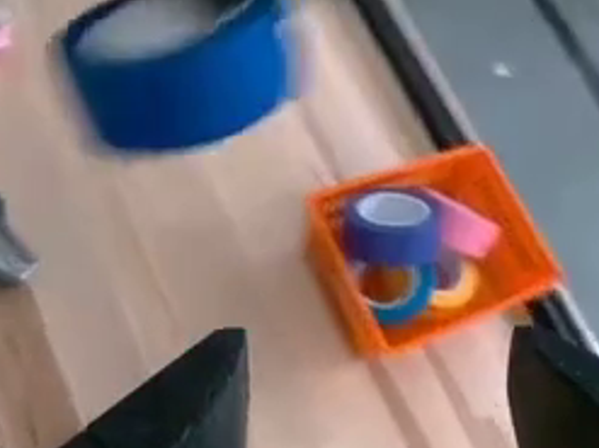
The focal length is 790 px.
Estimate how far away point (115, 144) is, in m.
0.20
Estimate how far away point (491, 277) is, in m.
0.56
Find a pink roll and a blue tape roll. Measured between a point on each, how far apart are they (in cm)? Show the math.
Pink roll: pixel (471, 233), depth ≈ 53.0 cm
Blue tape roll: pixel (180, 98), depth ≈ 19.4 cm
Offset in the image plane ≈ 14.3 cm
Depth offset = 53.0 − 19.4 = 33.6 cm
Total distance = √(offset in the image plane² + depth offset²) = √(14.3² + 33.6²) = 36.5 cm
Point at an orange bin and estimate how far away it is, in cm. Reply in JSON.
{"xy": [459, 173], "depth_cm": 56.7}
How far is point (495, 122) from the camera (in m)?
1.89
